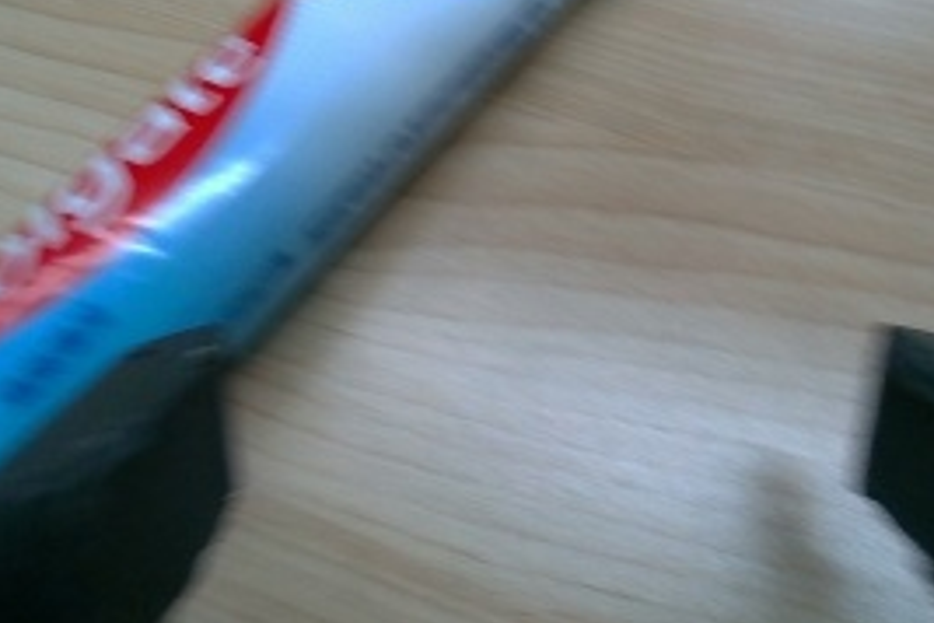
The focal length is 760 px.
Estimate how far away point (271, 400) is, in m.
0.138
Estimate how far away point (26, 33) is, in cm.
18.4
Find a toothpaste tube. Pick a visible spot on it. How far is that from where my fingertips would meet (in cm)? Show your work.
Where the fingertips would meet: at (538, 362), depth ≈ 11.2 cm
Toothpaste tube: at (218, 204), depth ≈ 11.9 cm
Ahead = object depth − fingertip depth = 11.9 − 11.2 = 0.7 cm
Right of the fingertips ≈ -4.9 cm
Down from the fingertips ≈ -2.4 cm
Straight-line distance = √(ahead² + right² + down²) = √(0.7² + (-4.9)² + (-2.4)²) = 5.5 cm
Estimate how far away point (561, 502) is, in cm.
12.6
